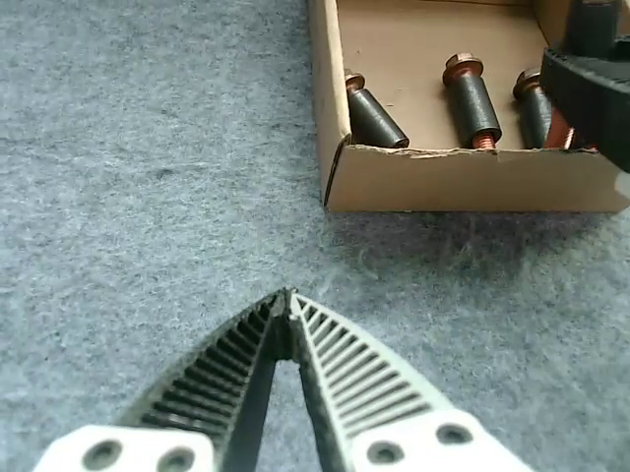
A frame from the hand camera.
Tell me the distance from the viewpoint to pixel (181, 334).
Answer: Roughly 17.2 cm.
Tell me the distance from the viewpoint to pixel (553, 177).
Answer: Roughly 18.4 cm.
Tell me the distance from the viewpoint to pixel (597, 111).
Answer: Roughly 14.5 cm.
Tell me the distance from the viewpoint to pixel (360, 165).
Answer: Roughly 16.9 cm.
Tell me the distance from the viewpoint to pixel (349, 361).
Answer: Roughly 9.8 cm.
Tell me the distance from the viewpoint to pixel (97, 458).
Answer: Roughly 7.1 cm.
